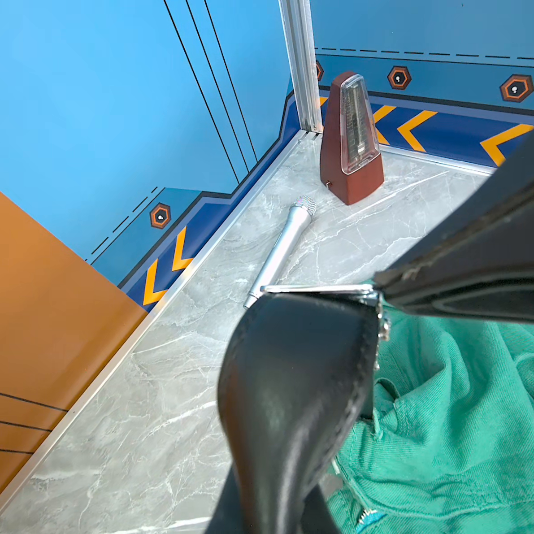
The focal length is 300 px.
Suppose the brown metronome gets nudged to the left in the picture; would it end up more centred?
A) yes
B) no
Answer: A
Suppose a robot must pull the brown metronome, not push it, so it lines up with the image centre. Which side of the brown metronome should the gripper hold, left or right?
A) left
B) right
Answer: A
